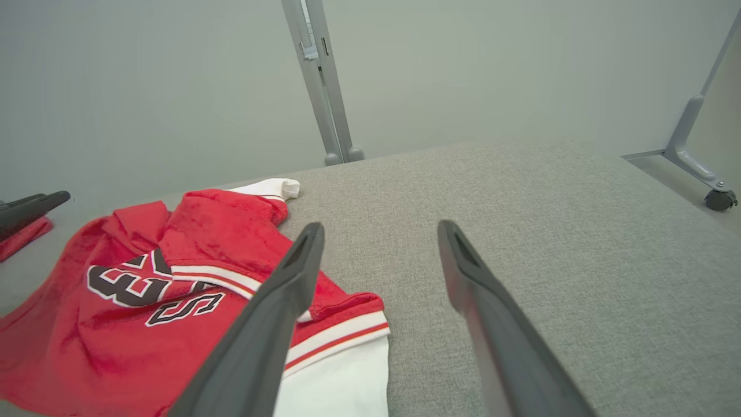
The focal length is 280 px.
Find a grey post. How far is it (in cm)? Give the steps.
Location: (324, 87)
Edges: (305, 84), (337, 76)
Apparent span = sqrt((337 - 305)^2 + (84 - 76)^2) = 33 px
True span: about 7.8 cm
Distance = focal length * true span / apparent span = 280 * 7.8 / 33 = 66.2 cm
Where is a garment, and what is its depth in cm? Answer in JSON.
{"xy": [116, 336], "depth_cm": 23.7}
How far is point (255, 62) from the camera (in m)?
0.62
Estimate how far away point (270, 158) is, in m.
0.76
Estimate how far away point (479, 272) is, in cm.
8.2
